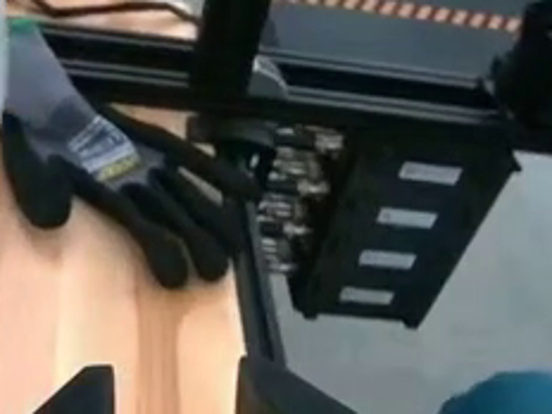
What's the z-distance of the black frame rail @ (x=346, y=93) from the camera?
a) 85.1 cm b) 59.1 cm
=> b
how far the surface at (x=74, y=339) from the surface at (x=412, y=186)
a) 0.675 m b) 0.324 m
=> b
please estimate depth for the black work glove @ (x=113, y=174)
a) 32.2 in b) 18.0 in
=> b
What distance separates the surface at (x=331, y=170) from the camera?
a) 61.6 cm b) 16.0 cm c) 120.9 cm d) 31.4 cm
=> a
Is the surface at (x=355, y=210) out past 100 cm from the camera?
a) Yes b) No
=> b
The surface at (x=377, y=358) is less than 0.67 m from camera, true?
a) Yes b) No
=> b
